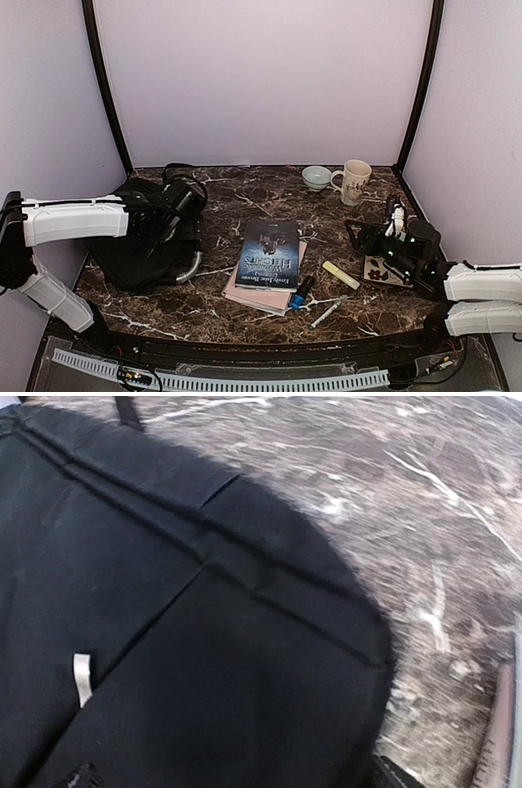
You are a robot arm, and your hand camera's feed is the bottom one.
- How far left/right must the TCP travel to sit in line with the bag @ (x=165, y=638), in centimeters?
- Estimate: 4.2 cm to the left.
- Tell me the distance from the camera to the bag @ (x=165, y=638). Report lengths in centimeters.
- It's 21.6 cm away.
